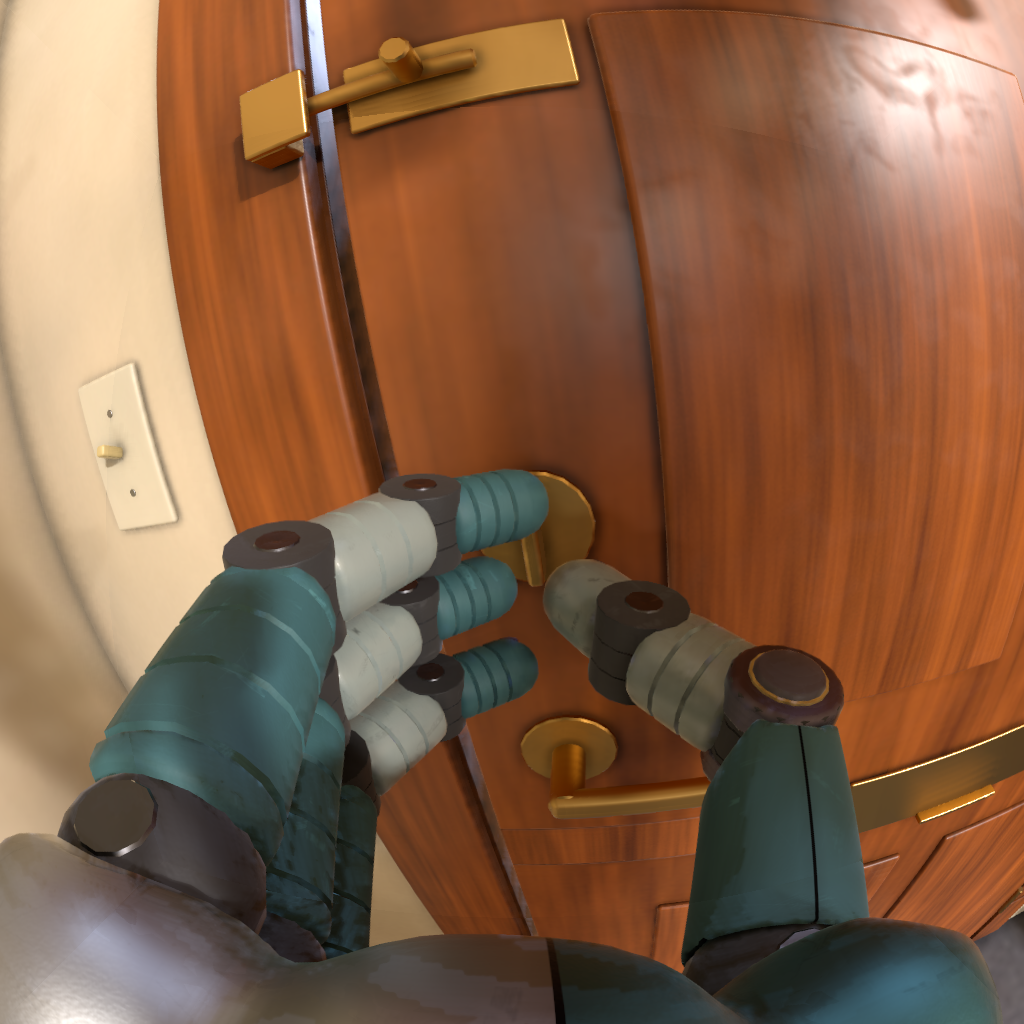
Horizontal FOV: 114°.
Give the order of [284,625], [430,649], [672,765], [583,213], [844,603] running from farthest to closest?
[672,765] → [844,603] → [583,213] → [430,649] → [284,625]

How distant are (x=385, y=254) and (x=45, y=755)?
1.604ft

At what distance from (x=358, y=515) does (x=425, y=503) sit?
22 mm

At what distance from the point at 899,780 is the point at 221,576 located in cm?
47.9

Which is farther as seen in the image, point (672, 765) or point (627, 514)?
point (672, 765)

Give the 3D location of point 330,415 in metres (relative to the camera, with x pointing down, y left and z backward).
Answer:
(-0.050, 0.094, -0.253)

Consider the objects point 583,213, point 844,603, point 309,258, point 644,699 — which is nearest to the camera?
point 644,699

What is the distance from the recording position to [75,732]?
32.6 centimetres

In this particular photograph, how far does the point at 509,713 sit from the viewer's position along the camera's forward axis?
30.8 centimetres

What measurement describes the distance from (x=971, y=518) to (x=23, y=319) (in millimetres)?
695

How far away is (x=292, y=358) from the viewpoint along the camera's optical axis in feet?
0.80

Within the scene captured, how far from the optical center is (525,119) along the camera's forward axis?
186 mm

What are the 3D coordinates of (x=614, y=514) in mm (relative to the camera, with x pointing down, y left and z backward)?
(1, -51, -252)

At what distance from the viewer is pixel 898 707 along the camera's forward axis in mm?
280

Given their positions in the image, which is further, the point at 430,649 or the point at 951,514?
the point at 951,514

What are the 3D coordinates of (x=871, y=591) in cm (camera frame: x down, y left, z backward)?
(4.5, -20.5, -24.3)

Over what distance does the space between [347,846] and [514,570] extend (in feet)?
0.55

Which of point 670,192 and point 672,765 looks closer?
point 670,192

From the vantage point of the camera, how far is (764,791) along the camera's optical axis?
87 mm

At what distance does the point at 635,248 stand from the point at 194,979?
0.25 m

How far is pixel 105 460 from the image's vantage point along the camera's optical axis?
0.30 meters

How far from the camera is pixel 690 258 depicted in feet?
0.65

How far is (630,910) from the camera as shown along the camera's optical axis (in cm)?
40.2
